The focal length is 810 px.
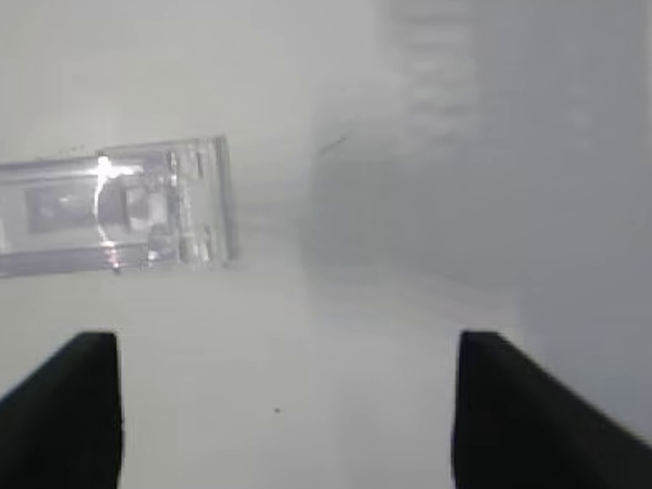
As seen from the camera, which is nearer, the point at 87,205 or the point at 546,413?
the point at 546,413

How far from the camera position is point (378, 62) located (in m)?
0.236

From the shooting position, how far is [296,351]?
0.257 m

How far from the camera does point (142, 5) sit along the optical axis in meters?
0.231

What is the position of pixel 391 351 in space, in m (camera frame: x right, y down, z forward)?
(0.021, 0.034, 0.257)

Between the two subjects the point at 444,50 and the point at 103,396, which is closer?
the point at 103,396

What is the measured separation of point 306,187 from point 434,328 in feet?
0.196

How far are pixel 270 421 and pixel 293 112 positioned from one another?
99 mm

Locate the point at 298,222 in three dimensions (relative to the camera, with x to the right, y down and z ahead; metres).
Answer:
(-0.008, -0.007, 0.247)

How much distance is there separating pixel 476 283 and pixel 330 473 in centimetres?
7.8

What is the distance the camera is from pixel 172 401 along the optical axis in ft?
0.855

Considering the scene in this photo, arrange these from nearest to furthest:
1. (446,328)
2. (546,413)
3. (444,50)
(546,413), (444,50), (446,328)

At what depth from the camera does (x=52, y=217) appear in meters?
0.245

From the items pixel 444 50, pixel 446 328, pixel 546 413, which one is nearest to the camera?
pixel 546 413

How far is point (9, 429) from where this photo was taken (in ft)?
0.287

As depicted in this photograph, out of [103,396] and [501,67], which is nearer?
[103,396]

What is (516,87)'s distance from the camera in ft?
0.781

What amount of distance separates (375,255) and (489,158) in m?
0.045

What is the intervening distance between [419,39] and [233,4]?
5.5 cm

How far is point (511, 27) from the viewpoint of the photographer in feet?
0.768

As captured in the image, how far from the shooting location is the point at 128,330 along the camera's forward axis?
0.835ft

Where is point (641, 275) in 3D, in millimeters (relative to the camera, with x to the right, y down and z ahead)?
(95, 9, 252)

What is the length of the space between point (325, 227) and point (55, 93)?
0.090 metres
